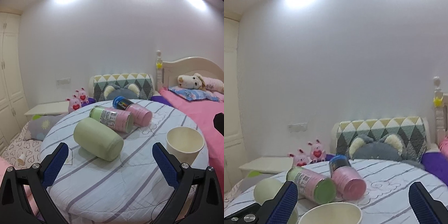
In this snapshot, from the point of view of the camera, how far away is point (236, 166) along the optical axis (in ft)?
5.98

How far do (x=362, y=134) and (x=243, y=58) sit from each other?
1.83 meters

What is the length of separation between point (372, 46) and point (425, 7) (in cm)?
63.6

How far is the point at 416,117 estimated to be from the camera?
46.10 inches

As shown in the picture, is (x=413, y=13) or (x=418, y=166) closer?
(x=418, y=166)

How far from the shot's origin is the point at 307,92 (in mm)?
1565

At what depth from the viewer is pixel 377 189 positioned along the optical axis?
0.36 metres

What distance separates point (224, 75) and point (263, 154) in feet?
3.84

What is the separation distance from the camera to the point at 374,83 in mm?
1331

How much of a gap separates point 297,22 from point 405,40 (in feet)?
3.57

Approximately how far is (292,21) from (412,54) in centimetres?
126.4

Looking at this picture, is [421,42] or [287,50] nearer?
[421,42]

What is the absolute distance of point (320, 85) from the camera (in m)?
1.51

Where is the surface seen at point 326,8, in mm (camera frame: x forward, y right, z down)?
(1450, -117, -1052)

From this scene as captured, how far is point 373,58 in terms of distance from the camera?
131.6cm

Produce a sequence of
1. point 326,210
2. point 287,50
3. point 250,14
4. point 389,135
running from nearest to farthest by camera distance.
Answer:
point 326,210, point 389,135, point 287,50, point 250,14

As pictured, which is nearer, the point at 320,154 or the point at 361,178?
the point at 361,178

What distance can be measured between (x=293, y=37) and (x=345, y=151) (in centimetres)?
126.2

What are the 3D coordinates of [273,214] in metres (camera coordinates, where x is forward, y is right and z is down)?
(0.070, -0.034, 0.050)

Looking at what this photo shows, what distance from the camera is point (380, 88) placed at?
4.316 ft

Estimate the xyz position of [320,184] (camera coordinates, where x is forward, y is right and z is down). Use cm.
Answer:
(31.9, -3.4, 14.6)

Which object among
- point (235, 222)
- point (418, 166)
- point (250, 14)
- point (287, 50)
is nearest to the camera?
point (235, 222)

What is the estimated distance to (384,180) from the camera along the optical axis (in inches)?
15.61
